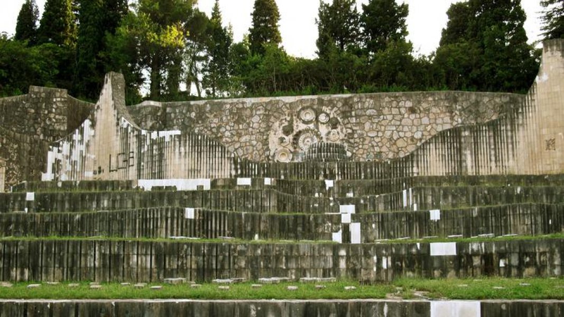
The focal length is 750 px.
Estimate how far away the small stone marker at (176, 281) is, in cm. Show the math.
Opposite edges: (163, 281), (186, 280)
True span across the view ≈ 39.5 cm
Apparent span = √((186 - 163)² + (281 - 280)²) = 23 px
Distance = focal length · true span / apparent span = 750 · 39.5 / 23 = 1288.0 cm
